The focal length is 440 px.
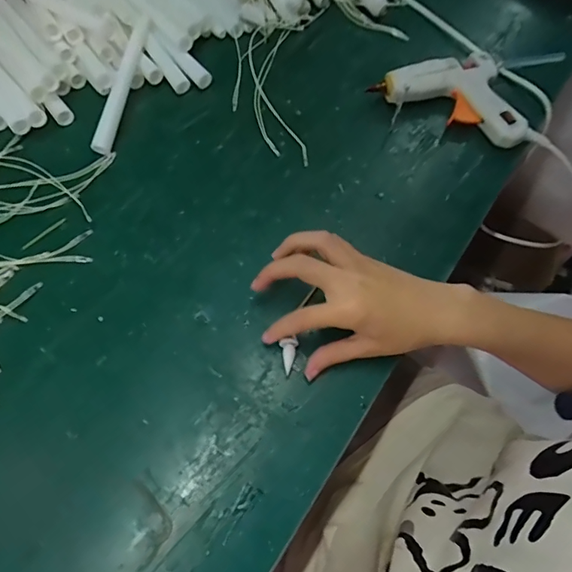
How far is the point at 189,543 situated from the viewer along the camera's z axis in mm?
307

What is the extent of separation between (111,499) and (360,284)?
23.6 cm

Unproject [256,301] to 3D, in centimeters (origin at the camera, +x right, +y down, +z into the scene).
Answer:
(-2.5, 1.3, 36.9)

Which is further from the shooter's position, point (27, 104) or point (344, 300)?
point (27, 104)

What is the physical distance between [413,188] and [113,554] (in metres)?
0.374

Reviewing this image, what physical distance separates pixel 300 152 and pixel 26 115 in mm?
253

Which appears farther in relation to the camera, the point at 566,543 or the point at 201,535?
the point at 201,535

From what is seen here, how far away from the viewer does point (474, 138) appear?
42.0 cm

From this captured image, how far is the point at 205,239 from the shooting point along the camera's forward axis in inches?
15.28

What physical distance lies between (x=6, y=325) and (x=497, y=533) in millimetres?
377

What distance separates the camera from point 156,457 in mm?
326

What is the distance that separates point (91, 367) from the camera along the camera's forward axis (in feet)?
1.146

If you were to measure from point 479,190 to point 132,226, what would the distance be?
1.039 feet

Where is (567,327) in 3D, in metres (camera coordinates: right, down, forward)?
(0.226, 0.033, 0.354)

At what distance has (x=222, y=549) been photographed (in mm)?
305

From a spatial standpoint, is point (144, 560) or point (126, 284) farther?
point (126, 284)

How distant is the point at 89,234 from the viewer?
389 mm

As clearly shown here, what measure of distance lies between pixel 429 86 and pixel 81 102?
1.120 ft

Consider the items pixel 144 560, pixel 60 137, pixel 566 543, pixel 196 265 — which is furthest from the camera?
pixel 60 137

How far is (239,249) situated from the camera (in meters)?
0.384

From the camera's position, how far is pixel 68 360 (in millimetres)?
351

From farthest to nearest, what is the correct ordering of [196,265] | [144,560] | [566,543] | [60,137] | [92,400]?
[60,137], [196,265], [92,400], [144,560], [566,543]

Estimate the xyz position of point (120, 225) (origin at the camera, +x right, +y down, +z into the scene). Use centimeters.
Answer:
(-14.7, -5.4, 39.1)
